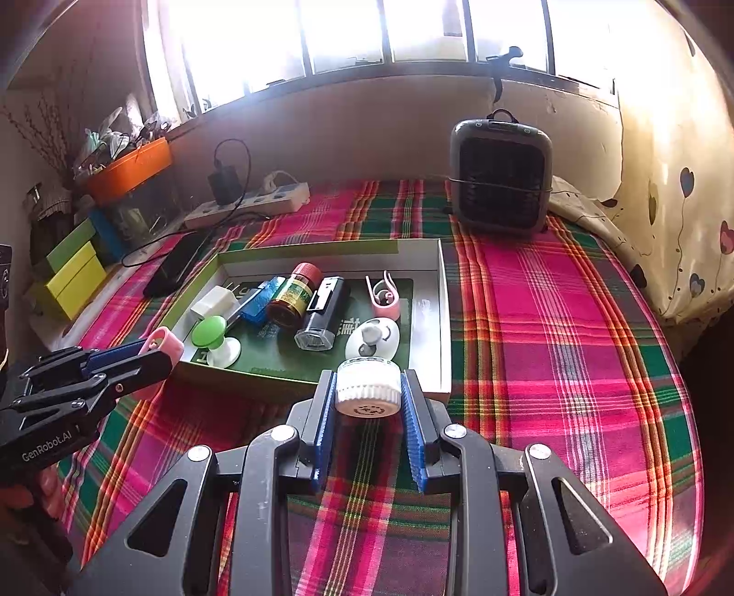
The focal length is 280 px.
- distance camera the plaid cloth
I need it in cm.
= 20.1
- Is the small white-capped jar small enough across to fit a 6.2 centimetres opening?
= Yes
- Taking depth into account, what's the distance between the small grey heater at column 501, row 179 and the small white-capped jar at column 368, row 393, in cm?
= 27.1
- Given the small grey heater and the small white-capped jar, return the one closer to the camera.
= small white-capped jar
